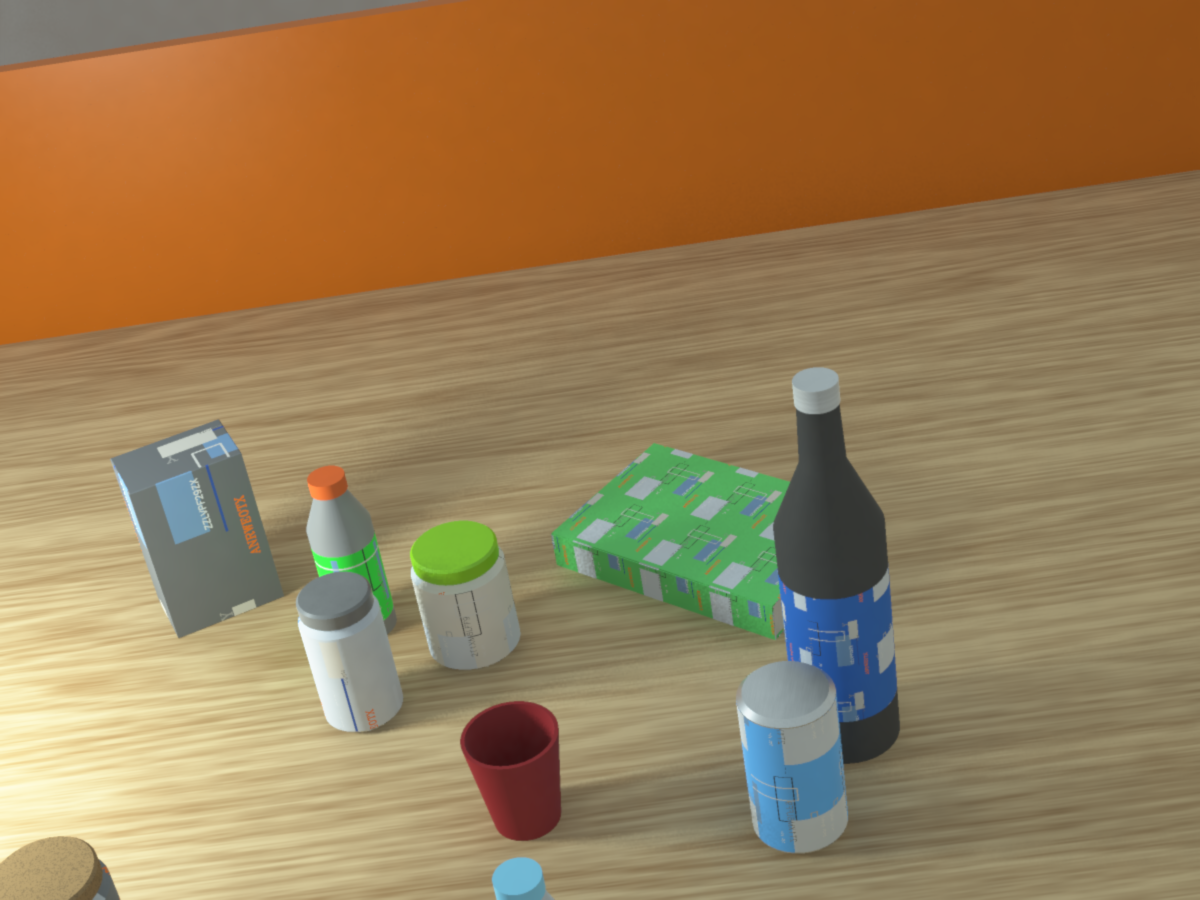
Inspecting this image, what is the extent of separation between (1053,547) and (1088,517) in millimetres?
50

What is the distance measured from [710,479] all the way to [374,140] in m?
0.611

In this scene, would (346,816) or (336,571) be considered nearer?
(346,816)

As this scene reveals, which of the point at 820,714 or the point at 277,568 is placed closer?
the point at 820,714

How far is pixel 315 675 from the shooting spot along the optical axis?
55.34 inches

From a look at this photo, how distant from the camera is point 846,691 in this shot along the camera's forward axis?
1.285m

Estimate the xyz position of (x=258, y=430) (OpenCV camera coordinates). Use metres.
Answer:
(-0.340, -0.019, 1.834)

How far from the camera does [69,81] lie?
1910 mm

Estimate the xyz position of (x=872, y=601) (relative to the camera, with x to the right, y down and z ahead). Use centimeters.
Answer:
(18.5, 10.3, 125.2)

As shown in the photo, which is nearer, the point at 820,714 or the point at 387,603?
the point at 820,714

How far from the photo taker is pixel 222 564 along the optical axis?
1.550 metres

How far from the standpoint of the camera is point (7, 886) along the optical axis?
1.188 metres

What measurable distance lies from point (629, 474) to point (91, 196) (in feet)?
2.430

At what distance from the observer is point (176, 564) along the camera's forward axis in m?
1.530

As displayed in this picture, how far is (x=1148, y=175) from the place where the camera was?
201.3 centimetres

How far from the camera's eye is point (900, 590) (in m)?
1.478

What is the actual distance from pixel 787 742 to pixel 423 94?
97.5 centimetres
